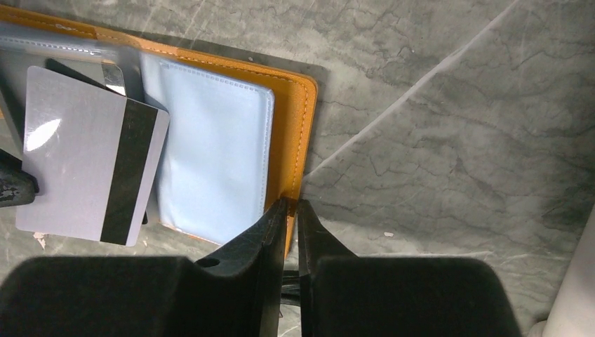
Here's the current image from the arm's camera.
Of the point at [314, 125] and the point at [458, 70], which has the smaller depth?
the point at [458, 70]
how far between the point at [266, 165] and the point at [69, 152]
9.1 centimetres
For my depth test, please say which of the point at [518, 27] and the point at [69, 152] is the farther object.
the point at [69, 152]
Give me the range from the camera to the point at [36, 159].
13.7 centimetres
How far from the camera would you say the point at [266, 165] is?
13.8 centimetres
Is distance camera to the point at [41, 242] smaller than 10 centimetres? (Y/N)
N
